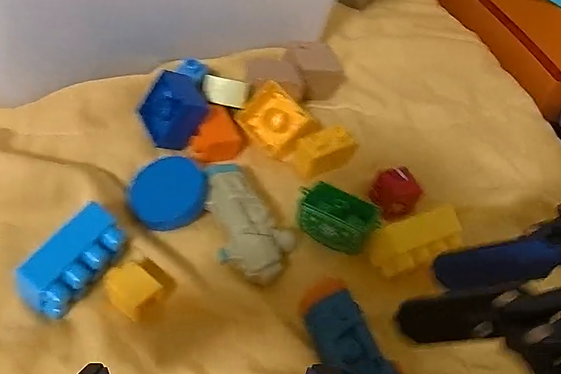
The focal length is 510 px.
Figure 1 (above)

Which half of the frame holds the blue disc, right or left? left
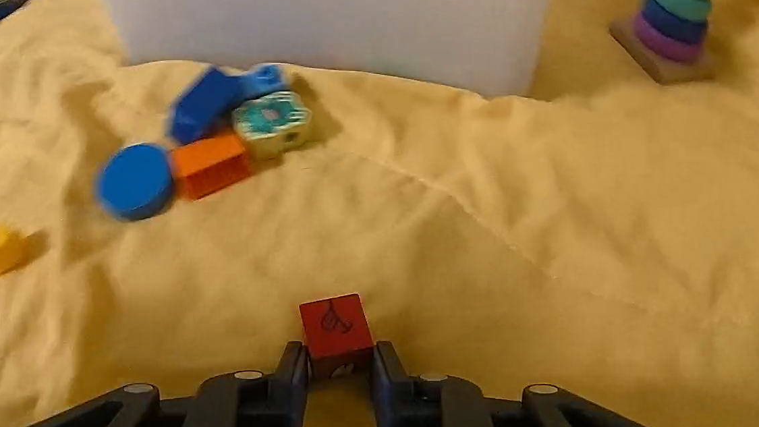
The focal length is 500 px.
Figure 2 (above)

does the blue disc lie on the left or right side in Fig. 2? left
